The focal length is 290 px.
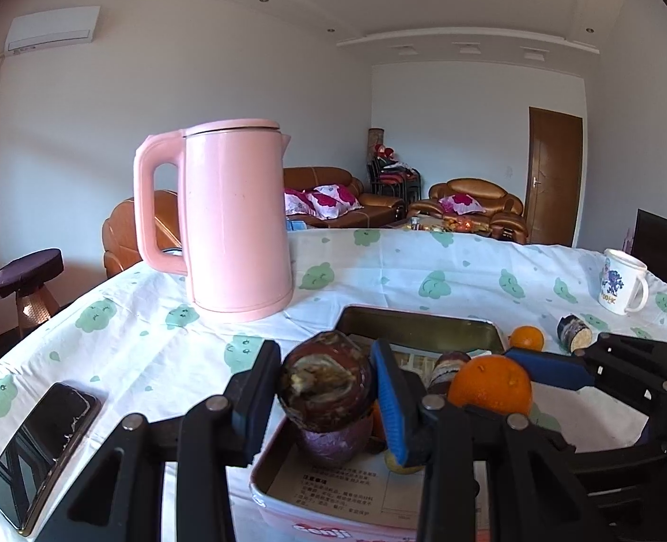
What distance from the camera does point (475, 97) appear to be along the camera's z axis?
10.979 feet

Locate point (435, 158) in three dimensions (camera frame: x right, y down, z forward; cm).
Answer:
(156.3, -170.3, 397.8)

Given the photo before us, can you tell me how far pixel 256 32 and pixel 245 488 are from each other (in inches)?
138.53

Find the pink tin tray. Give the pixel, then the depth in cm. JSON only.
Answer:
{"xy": [421, 330], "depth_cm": 26.3}

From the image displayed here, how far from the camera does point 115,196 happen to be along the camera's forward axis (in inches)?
67.38

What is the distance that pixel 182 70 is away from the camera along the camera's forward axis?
1820mm

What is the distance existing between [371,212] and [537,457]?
312.5 cm

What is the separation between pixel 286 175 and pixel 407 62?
9.941 ft

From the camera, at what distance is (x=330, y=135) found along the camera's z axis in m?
3.626

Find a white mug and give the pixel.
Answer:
(622, 282)

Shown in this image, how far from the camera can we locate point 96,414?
15.6 cm

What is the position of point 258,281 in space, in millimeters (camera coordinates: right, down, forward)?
(-86, 13, 327)

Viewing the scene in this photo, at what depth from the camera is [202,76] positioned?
6.561ft

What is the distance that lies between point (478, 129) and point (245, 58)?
3251 millimetres

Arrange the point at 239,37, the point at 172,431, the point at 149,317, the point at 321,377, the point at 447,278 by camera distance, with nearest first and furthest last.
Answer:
1. the point at 172,431
2. the point at 321,377
3. the point at 149,317
4. the point at 447,278
5. the point at 239,37

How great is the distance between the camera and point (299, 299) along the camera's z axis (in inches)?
14.90

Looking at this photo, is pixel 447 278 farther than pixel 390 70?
No

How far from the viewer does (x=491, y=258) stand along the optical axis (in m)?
0.444

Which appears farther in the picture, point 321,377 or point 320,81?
point 320,81

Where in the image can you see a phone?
(43, 453)
